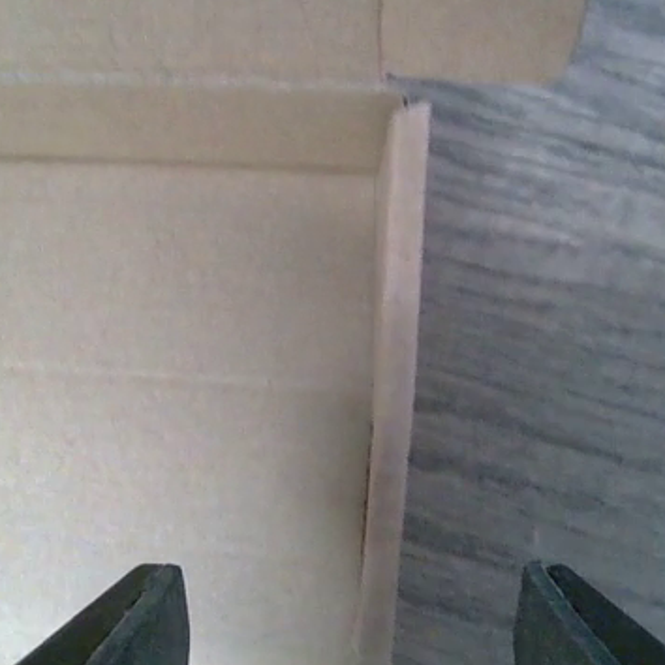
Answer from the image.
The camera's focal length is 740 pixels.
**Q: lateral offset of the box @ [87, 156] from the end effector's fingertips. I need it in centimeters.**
5.3 cm left

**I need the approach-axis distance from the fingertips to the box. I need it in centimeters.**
~7.5 cm

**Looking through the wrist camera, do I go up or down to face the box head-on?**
up

